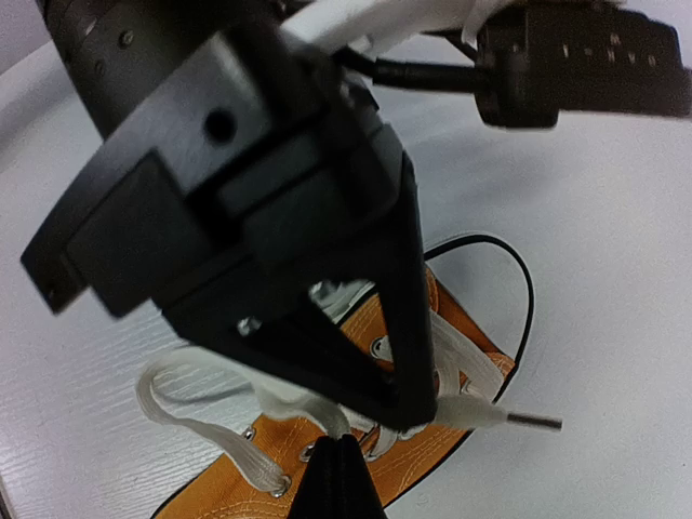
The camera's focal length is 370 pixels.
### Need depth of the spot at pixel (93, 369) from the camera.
7.3 inches.

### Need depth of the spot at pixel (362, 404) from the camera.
4.1 inches.

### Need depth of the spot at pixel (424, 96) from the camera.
9.5 inches.

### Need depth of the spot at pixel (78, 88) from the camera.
2.6 inches.

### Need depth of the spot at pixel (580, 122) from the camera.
9.5 inches.

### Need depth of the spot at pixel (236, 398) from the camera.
7.3 inches.

